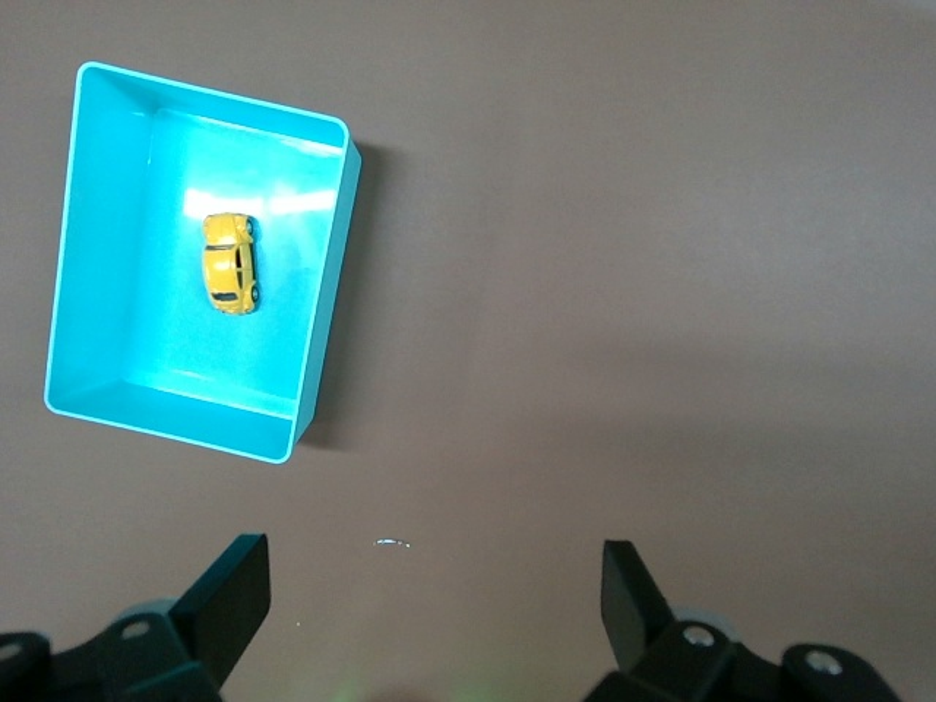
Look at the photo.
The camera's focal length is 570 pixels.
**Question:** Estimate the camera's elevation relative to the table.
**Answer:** It's 614mm up.

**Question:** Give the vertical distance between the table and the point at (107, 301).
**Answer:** Its height is 44mm.

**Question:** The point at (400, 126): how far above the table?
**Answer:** Its height is 0mm.

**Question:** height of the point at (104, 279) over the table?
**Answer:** It's 51mm up.

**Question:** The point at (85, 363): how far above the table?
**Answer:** Its height is 69mm.

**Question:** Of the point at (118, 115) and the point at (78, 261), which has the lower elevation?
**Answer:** The point at (118, 115) is lower.

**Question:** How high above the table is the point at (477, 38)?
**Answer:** Its height is 0mm.

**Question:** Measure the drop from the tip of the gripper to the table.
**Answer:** The drop is 462mm.

